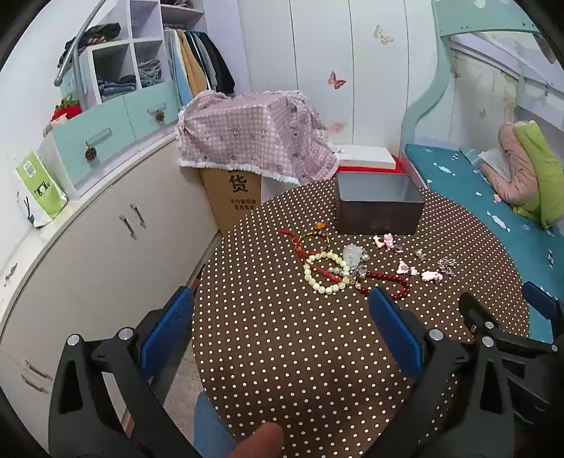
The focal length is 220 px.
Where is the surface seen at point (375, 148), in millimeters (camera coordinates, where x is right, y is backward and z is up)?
(687, -1418, 586)

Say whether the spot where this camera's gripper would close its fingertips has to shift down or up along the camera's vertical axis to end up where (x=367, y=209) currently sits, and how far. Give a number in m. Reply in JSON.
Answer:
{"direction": "up", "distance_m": 0.061}

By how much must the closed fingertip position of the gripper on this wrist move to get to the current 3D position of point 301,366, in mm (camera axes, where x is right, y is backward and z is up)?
(21, -68, -115)

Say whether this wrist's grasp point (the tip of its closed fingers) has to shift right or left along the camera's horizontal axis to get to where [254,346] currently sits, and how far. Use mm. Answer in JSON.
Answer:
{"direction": "left", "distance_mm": 32}

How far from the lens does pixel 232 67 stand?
1.188m

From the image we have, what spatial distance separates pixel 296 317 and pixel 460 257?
28.8 centimetres

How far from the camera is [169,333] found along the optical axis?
0.243 feet

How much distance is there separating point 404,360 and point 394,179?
353 mm

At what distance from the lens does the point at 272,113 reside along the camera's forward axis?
0.843 m

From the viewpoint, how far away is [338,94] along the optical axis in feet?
4.154

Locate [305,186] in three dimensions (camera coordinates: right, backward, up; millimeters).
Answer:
(53, -474, 92)

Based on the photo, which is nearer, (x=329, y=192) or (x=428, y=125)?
(x=329, y=192)

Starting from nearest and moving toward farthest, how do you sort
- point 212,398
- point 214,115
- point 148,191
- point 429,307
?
1. point 212,398
2. point 429,307
3. point 148,191
4. point 214,115

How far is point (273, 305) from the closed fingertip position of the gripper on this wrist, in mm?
149

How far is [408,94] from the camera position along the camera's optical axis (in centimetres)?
110.9

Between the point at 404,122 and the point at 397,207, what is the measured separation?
1.380 meters

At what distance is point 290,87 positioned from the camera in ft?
4.263

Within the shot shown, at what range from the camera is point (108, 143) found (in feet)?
2.009

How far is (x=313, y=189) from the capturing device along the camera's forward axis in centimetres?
46.1

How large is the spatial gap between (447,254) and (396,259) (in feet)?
0.337

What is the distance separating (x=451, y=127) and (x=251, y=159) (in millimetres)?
1495

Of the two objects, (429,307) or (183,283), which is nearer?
(429,307)

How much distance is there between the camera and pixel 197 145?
0.961 meters

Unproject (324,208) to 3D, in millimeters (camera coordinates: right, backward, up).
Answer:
(80, -409, 37)

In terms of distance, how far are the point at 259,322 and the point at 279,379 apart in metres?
0.077

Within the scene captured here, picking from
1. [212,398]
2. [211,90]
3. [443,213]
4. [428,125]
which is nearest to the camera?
[212,398]

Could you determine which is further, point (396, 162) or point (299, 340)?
point (396, 162)
